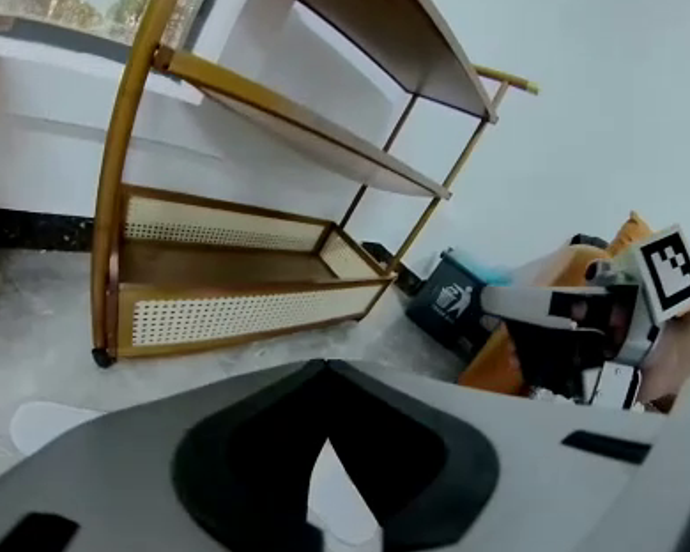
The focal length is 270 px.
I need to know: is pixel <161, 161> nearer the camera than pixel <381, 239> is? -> yes
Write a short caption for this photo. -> Gripper view of an empty wooden shelf rack
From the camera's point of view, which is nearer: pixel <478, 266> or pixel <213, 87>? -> pixel <213, 87>
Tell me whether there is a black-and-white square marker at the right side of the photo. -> Yes, there is a black-and-white square marker at the right side.
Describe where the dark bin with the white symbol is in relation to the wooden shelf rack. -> The dark bin is on the floor next to the right end of the wooden shelf rack.
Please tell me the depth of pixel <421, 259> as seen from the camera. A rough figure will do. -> approx. 1.20 m
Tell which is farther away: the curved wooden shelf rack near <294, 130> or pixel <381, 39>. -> pixel <381, 39>
